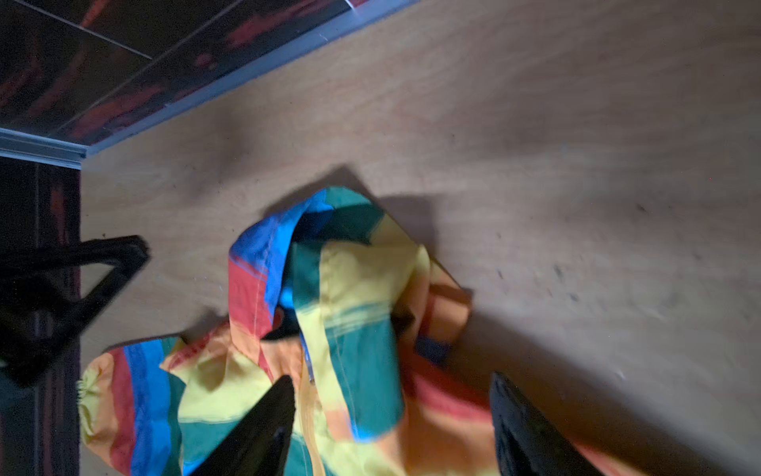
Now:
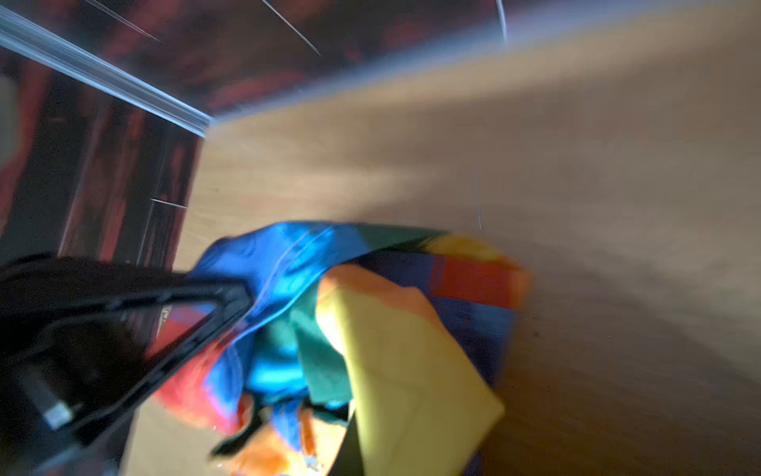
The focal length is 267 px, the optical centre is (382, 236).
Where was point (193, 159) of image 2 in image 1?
[76, 196]
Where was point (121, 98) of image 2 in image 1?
out of view
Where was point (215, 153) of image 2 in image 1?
[98, 188]
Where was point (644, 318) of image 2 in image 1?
[501, 333]
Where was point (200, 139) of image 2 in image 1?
[78, 173]
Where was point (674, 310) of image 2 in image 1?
[525, 322]
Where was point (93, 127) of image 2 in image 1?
out of view
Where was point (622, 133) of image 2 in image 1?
[466, 129]
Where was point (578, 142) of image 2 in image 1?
[428, 143]
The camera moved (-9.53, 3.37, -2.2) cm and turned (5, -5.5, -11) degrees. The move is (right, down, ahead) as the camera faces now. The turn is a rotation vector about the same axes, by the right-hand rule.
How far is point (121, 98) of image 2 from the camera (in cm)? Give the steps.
Match in image 1: out of view, so can't triangulate
Depth ≈ 53.0 cm
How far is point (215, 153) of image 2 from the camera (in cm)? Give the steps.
Match in image 1: (98, 188)
Lens distortion: small
Corrected for the turn = (98, 188) rotated by (-5, 5.5, 11) degrees = (162, 169)
Parallax in x = 162 - 215 = -53 px
Pixels from centre = 162 - 382 = -220 px
Depth = (focal length * move right - pixels from centre * move ahead) / parallax = (267 * (-9.53) - (-220) * (-2.2)) / (-53) = (-2544.51 - 484) / (-53) = -3028.51 / (-53) = 57.1 cm
